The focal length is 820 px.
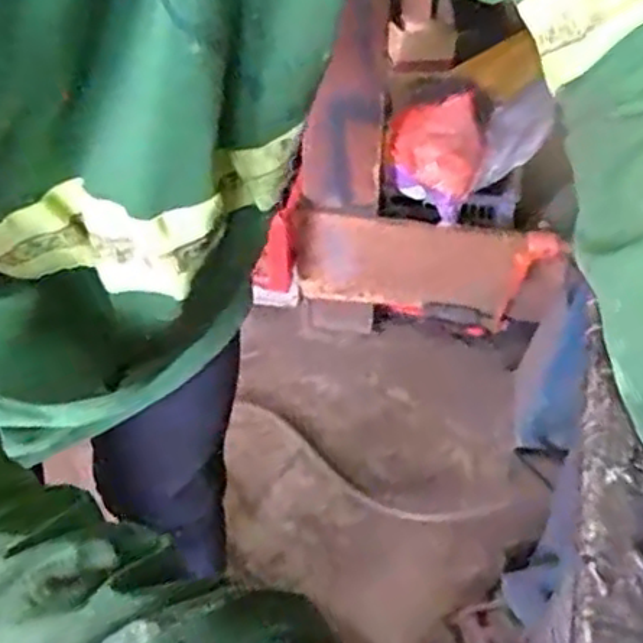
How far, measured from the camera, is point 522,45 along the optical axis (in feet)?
3.833

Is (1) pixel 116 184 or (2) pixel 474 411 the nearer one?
(1) pixel 116 184

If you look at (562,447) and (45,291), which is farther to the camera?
(562,447)

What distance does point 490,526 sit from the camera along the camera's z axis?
121.8cm

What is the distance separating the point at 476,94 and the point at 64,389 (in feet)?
2.934

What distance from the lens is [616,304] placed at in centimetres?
23.8

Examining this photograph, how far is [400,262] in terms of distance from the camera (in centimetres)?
131.4

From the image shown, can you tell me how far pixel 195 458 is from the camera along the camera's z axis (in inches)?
26.53

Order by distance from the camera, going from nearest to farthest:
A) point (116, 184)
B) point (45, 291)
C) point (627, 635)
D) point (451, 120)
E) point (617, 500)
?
point (627, 635) < point (617, 500) < point (116, 184) < point (45, 291) < point (451, 120)

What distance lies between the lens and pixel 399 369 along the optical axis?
4.668 ft

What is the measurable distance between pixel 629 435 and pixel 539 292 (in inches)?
41.37

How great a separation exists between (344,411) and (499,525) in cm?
31.6

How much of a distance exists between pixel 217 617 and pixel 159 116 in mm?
168

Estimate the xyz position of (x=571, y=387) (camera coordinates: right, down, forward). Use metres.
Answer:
(0.374, 0.099, 1.195)

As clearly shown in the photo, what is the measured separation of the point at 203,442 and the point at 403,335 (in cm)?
82.3

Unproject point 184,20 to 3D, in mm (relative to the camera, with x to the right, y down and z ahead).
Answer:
(-42, -94, 256)

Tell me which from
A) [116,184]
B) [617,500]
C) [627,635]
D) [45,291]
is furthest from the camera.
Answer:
[45,291]

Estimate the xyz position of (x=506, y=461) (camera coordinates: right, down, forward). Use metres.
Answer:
(0.293, 0.220, 1.278)

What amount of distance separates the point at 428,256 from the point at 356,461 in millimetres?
344

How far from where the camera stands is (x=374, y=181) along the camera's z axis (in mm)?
1263

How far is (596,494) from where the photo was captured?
0.716 ft

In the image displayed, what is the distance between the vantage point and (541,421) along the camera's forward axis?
1.258 meters

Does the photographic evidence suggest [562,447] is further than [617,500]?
Yes
